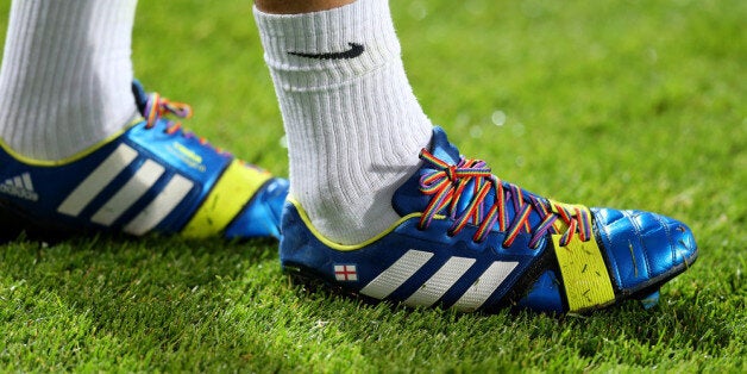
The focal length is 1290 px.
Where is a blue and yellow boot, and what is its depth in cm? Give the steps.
Position in the image: (490, 245)
Opposite edges: (283, 238), (694, 253)
Span in the image = sqrt((694 - 283)^2 + (253 - 238)^2) = 411 px
True span: about 28.5 cm
Depth = focal length * true span / span in the image = 1290 * 28.5 / 411 = 89.5 cm
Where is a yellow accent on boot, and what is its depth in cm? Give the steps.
Position in the image: (225, 200)
Opposite edges: (190, 237), (255, 169)
Span in the image = sqrt((255 - 190)^2 + (237 - 169)^2) = 94 px
True span: about 7.5 cm
Depth = focal length * true span / span in the image = 1290 * 7.5 / 94 = 102.9 cm
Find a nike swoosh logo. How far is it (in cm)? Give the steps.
Position in the image: (336, 55)
Opposite edges: (289, 54), (364, 49)
Span in the image = sqrt((364 - 289)^2 + (54 - 49)^2) = 75 px
True span: about 4.9 cm
Depth = focal length * true span / span in the image = 1290 * 4.9 / 75 = 84.3 cm
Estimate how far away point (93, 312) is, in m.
0.88
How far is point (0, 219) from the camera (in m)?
1.00
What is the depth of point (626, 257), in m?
0.89
